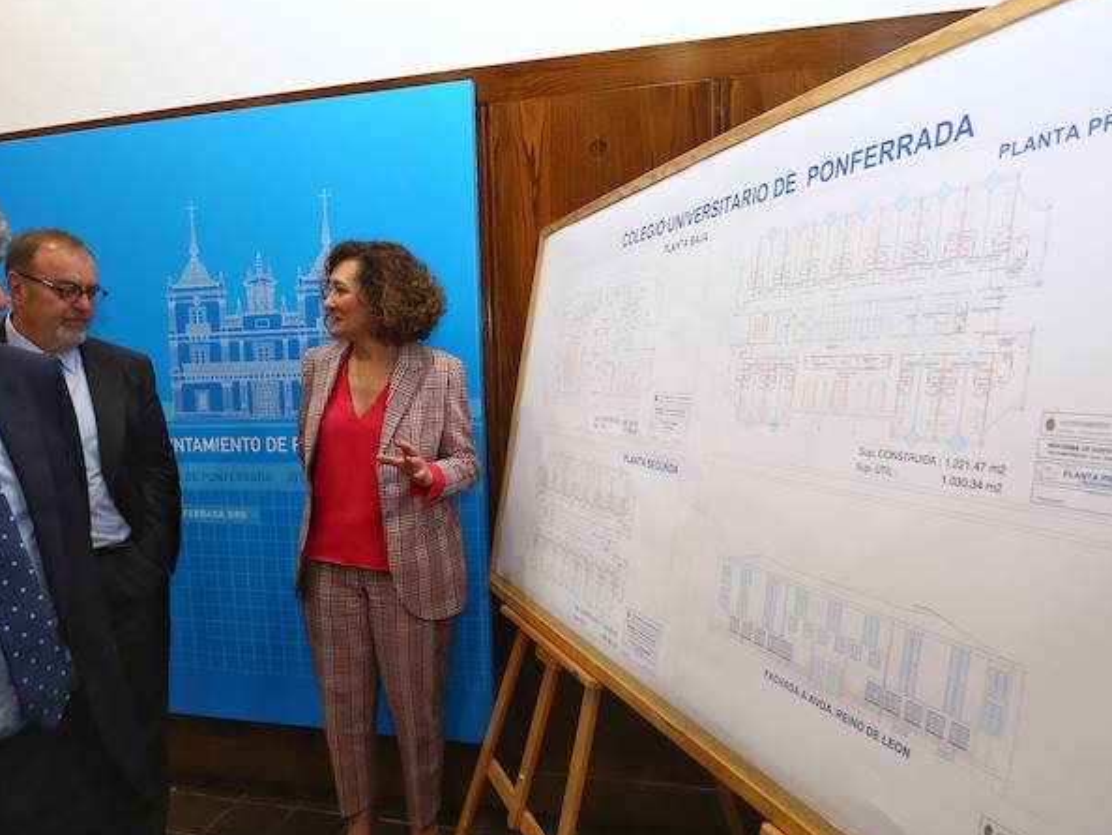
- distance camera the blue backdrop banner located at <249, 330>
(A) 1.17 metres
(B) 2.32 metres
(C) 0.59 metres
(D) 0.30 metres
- B
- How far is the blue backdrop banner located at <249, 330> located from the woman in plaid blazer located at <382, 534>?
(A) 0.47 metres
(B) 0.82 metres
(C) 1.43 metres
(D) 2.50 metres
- B
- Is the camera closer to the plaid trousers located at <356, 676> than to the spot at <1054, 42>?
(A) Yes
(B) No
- B
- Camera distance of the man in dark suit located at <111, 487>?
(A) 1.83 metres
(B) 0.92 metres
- A
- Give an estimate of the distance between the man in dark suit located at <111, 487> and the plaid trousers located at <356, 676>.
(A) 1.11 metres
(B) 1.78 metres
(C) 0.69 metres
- C
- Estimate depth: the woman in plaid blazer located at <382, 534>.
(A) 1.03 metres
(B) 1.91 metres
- B
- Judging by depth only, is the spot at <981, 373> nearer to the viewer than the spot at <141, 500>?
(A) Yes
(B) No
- A
